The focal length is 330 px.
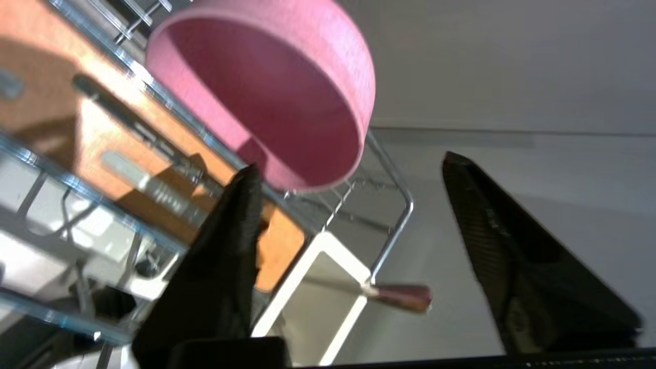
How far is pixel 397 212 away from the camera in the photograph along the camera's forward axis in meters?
0.268

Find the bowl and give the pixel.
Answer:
(286,87)

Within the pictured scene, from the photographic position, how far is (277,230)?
0.610 feet

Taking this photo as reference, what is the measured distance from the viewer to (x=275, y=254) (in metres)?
0.187

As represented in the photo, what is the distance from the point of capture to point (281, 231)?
18.7 centimetres
